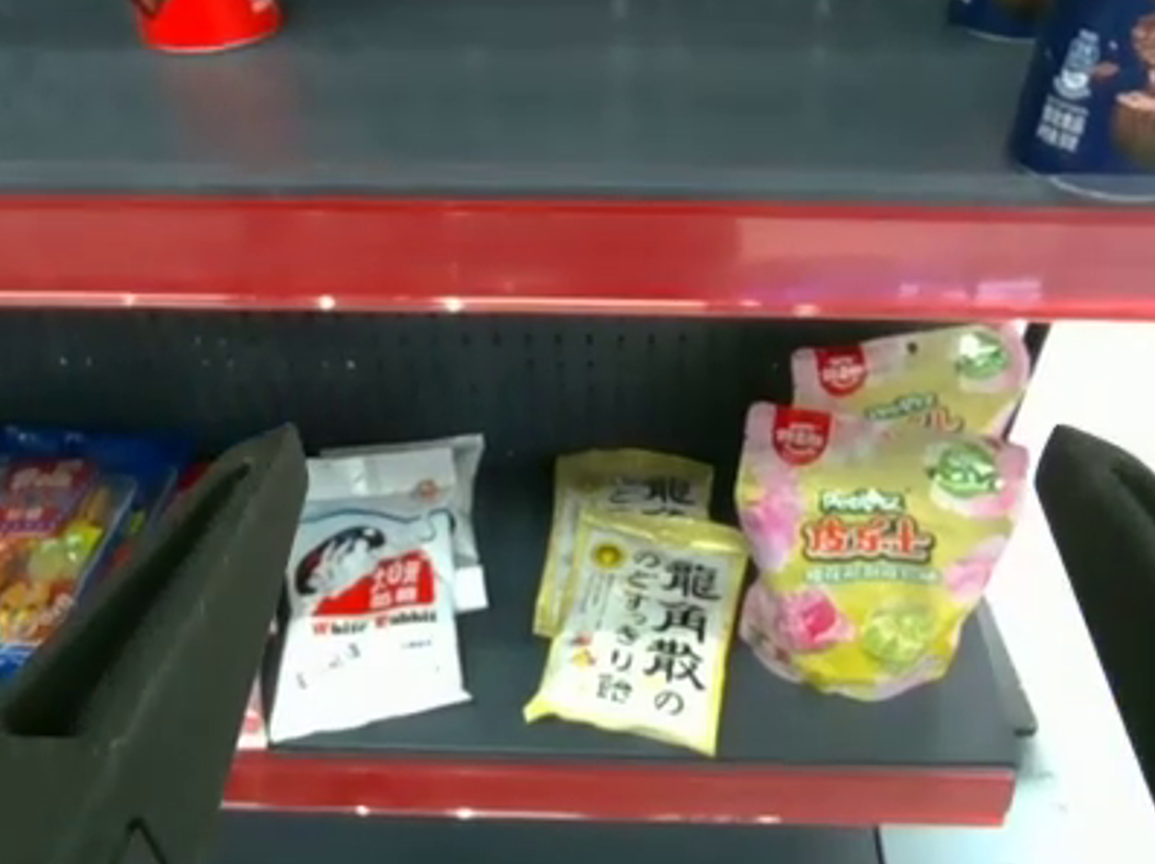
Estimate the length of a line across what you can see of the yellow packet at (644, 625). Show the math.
True size ≈ 11.9 cm
Edges: (567, 611), (730, 642)
Size in pixels = √((730 − 567)² + (642 − 611)²) = 166 px
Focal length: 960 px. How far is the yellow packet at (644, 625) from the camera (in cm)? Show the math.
Distance = focal length × true size ÷ size in pixels = 960 × 11.9 ÷ 166 = 68.8 cm
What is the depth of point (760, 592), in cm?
67.1
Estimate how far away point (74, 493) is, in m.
0.769
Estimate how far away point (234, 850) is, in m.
1.010
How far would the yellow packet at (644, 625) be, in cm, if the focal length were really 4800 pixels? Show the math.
Distance = focal length × true size ÷ size in pixels = 4800 × 11.9 ÷ 166 = 344.1 cm
